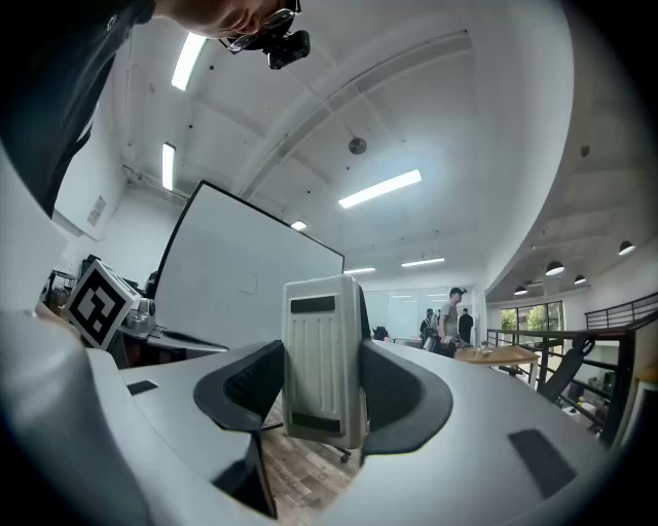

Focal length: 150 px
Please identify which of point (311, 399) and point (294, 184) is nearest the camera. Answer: Point (311, 399).
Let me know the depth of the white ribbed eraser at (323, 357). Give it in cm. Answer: Approx. 8.8 cm.
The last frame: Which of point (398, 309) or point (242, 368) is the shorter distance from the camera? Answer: Point (242, 368).
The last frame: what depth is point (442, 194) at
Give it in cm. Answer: Approx. 245.0 cm.
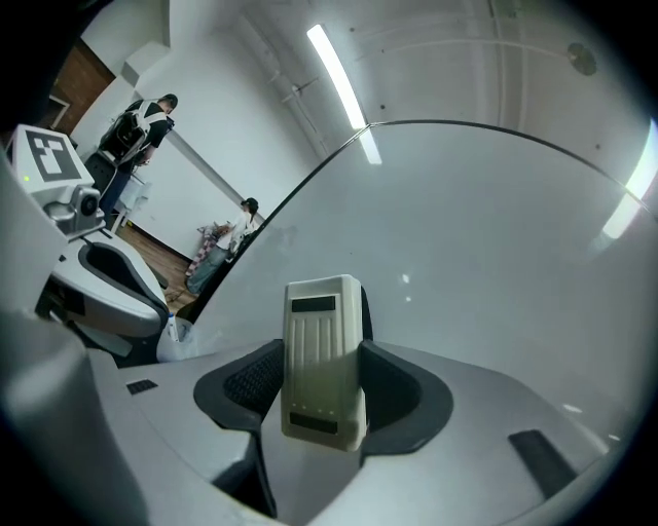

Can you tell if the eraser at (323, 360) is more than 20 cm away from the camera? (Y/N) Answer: N.
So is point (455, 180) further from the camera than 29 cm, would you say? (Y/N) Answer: N.
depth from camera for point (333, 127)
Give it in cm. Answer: Approx. 184.2 cm.
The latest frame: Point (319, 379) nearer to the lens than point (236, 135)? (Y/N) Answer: Y.
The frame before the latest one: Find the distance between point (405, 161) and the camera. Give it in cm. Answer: Approx. 203.5 cm.
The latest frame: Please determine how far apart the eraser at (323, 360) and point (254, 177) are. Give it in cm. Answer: Approx. 246.6 cm.
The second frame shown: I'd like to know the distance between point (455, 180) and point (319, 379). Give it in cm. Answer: Approx. 27.1 cm.
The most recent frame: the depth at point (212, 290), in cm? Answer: Approx. 30.2 cm.
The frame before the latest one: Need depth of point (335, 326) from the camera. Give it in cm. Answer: Approx. 9.3 cm.
